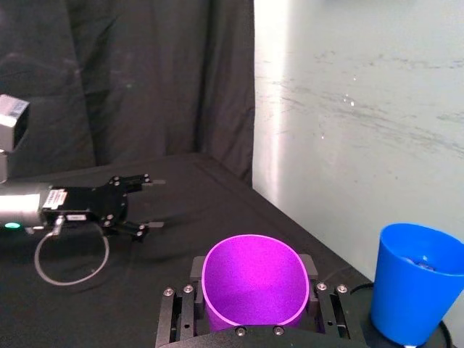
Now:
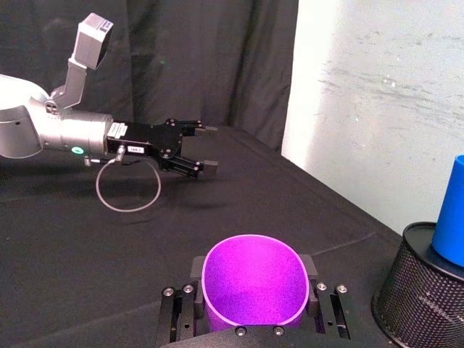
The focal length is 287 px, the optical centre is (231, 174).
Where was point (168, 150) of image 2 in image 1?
[110, 216]
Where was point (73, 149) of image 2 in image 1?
[7, 225]
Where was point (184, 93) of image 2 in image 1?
[146, 126]
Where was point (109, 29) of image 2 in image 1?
[22, 111]
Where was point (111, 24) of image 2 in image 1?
[26, 103]
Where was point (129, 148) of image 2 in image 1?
[69, 217]
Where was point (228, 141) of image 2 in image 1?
[194, 172]
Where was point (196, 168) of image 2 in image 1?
[139, 233]
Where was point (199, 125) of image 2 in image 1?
[146, 180]
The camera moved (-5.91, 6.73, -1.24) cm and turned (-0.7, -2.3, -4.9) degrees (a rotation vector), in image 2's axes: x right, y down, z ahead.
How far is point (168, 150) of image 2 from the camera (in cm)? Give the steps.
Match in image 1: (110, 216)
Lens distortion: small
Corrected for the turn = (110, 216) rotated by (0.7, 2.3, 4.9) degrees = (121, 202)
Disparity in y = 202 − 150 = 52 px
Pixels from centre = 202 − 174 = 28 px
Depth = (focal length × move down − pixels from centre × move ahead) ÷ disparity = (287 × 6.73 − 28 × (-1.24)) ÷ 52 = (1931.51 − (-34.72)) ÷ 52 = 1966.23 ÷ 52 = 37.8 cm
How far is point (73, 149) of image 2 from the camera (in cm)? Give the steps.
Match in image 1: (7, 225)
Lens distortion: small
Corrected for the turn = (7, 225) rotated by (0.7, 2.3, 4.9) degrees = (22, 202)
Disparity in y = 202 − 149 = 53 px
Pixels from centre = 202 − 174 = 28 px
Depth = (focal length × move down − pixels from centre × move ahead) ÷ disparity = (287 × 6.73 − 28 × (-1.24)) ÷ 53 = (1931.51 − (-34.72)) ÷ 53 = 1966.23 ÷ 53 = 37.1 cm
